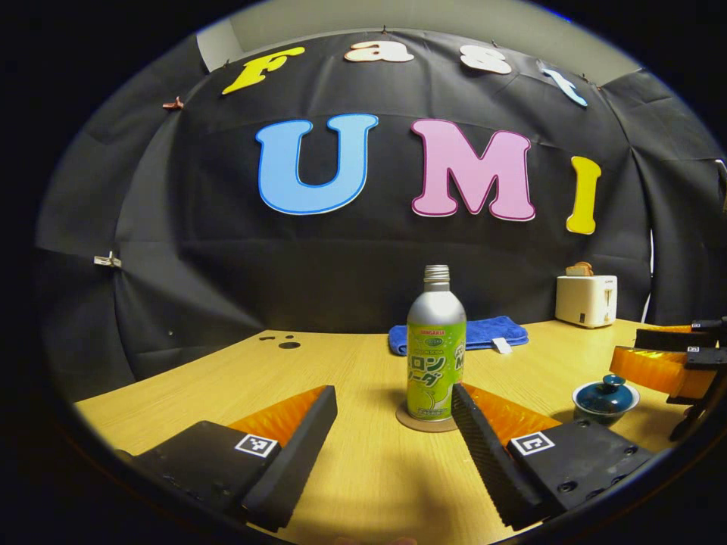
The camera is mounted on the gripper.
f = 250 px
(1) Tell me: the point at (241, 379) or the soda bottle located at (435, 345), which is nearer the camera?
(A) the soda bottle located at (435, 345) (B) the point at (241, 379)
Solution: (A)
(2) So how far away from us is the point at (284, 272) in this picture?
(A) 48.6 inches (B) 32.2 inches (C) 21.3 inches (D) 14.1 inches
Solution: (C)
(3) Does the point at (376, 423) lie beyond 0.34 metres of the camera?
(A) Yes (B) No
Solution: (B)
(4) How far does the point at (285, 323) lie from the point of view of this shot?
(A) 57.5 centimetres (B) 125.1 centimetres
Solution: (A)
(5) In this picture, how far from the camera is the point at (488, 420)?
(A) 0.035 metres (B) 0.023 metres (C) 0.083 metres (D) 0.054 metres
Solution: (C)
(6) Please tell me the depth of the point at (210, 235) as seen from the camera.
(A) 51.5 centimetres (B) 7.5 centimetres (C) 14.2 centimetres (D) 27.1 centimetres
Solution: (A)
